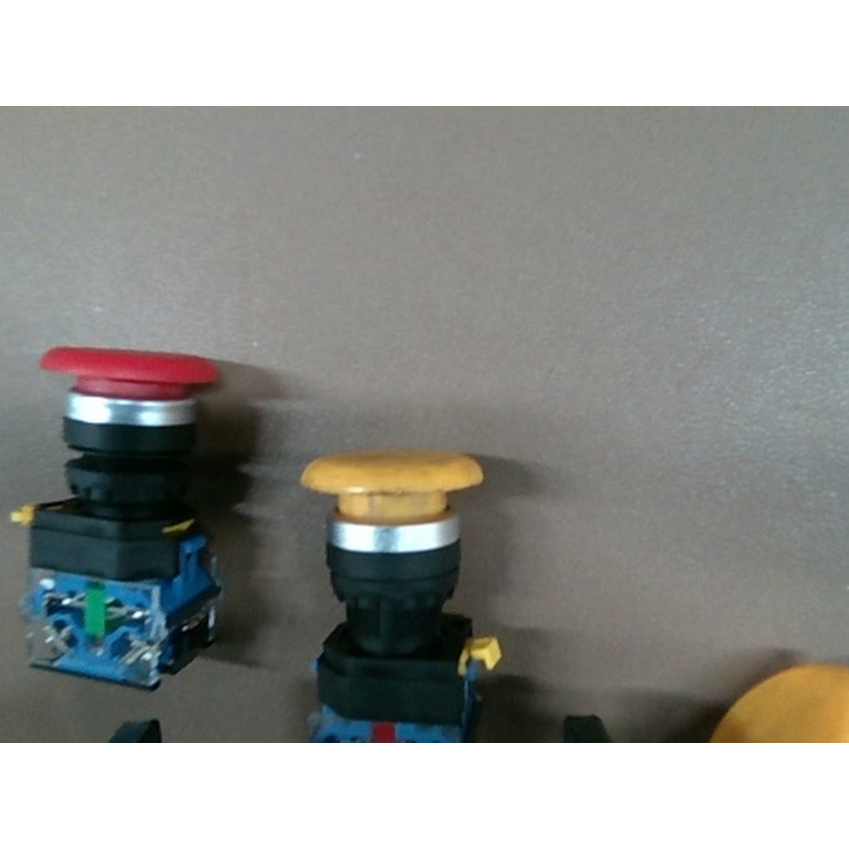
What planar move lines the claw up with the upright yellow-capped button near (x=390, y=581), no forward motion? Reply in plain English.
The end effector points straight at the upright yellow-capped button near (x=390, y=581) after shifting 1 cm to the right and 4 cm up.
